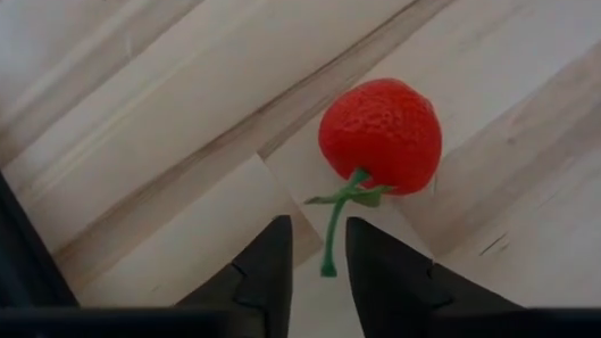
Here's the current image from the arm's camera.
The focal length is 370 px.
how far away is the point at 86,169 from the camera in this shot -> Approx. 15.8 cm
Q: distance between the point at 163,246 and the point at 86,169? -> Approx. 4.9 cm
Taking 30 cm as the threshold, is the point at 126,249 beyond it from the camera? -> No
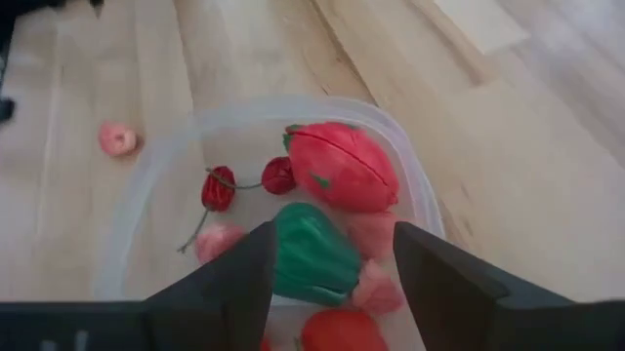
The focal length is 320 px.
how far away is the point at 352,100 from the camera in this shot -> Approx. 24.3 cm
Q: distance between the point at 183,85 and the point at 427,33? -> Approx. 21.6 cm
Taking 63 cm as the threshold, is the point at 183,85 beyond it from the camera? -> No
